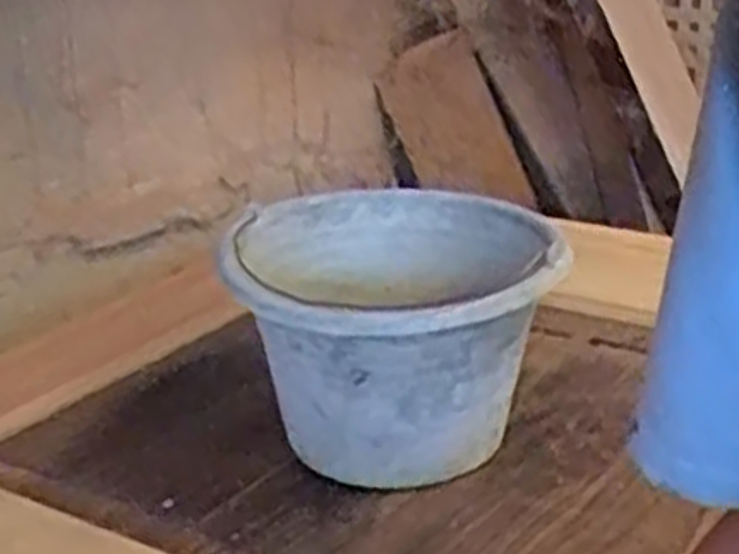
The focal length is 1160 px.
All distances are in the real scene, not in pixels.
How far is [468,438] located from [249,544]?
0.559 ft

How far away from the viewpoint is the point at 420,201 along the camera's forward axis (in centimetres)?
99.1

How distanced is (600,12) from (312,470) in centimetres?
112.4

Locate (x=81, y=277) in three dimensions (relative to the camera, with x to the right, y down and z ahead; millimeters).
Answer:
(-358, 0, 1475)

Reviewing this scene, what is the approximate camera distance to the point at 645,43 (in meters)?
1.825

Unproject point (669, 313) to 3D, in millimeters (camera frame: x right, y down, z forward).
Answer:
(103, 12, 393)

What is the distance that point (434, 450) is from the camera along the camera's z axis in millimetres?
812

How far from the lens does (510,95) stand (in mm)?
1948

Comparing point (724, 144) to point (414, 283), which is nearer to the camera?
point (724, 144)

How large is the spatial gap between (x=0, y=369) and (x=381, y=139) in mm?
1067

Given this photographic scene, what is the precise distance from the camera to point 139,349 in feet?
3.605

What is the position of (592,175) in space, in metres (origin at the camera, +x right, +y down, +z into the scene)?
(0.353, -0.160, 1.826)

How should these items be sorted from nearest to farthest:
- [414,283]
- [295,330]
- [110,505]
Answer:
[295,330]
[110,505]
[414,283]

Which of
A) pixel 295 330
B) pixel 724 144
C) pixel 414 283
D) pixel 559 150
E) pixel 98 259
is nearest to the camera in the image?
pixel 724 144

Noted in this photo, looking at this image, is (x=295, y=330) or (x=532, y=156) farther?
(x=532, y=156)

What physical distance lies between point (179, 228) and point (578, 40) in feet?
2.169

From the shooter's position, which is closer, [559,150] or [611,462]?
[611,462]

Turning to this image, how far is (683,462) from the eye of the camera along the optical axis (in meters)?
0.407

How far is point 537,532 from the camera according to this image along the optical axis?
0.772 m

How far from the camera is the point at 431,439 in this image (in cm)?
80.3

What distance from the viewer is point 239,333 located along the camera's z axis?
1.128 meters

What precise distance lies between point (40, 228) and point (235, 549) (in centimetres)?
77.7

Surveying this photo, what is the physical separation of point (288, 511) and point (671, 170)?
1.121 meters
